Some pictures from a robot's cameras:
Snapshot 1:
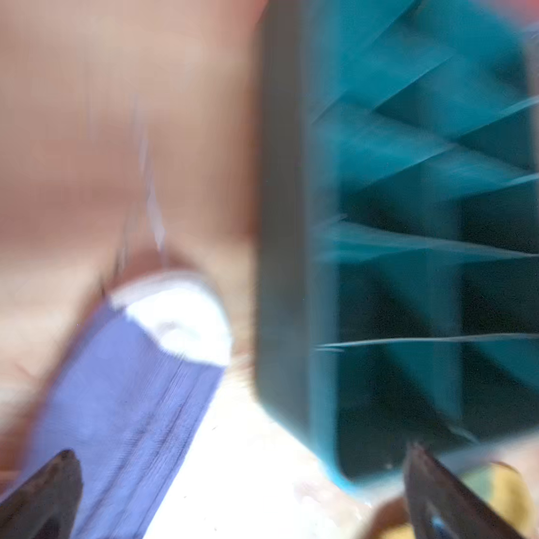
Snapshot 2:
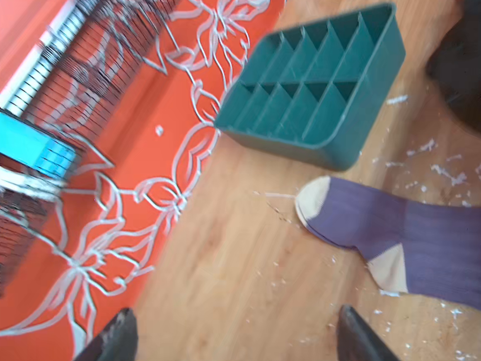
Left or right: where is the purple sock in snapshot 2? Right.
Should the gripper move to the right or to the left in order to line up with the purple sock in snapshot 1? Left.
